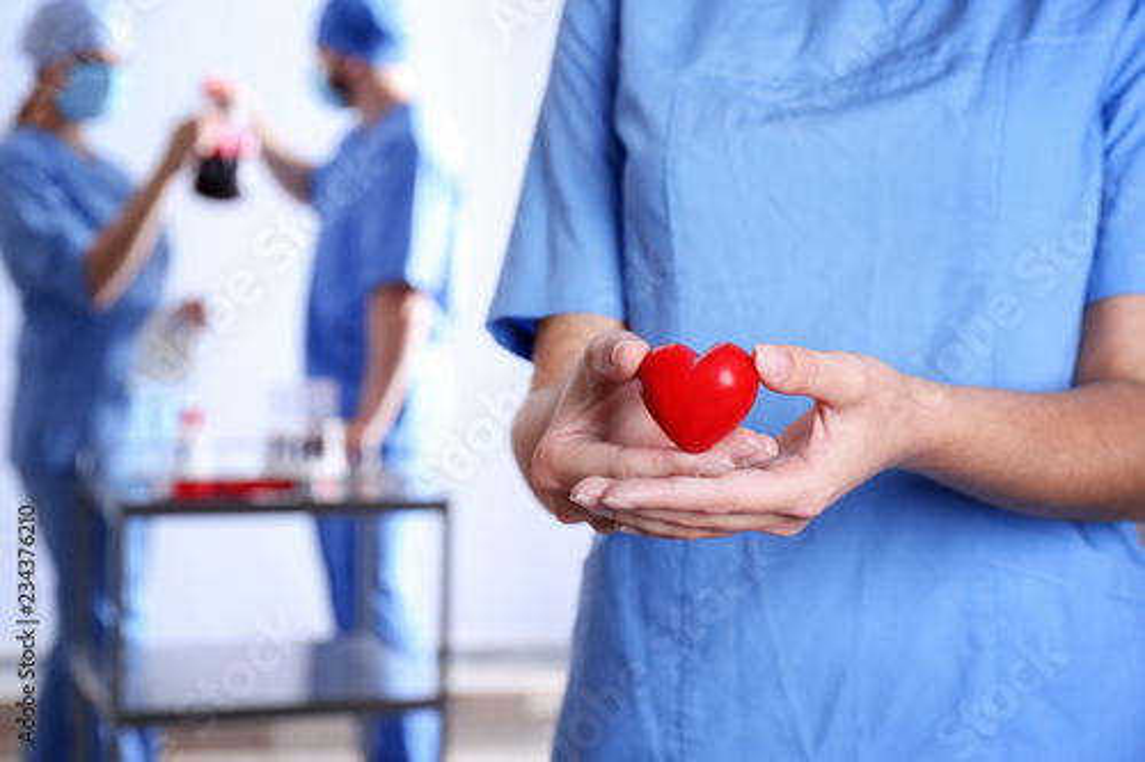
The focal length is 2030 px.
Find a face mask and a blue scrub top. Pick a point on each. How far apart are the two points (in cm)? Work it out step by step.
Face mask: pixel (90, 92), depth ~ 385.2 cm
Blue scrub top: pixel (381, 248), depth ~ 362.4 cm
Difference in the image plane ~ 65.3 cm
Depth difference = 385.2 - 362.4 = 22.8 cm
Straight-line distance = sqrt(difference in the image plane**2 + depth difference**2) = sqrt(65.3**2 + 22.8**2) = 69.2 cm
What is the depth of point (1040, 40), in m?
1.678
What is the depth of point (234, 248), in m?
4.430
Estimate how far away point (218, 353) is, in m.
4.423
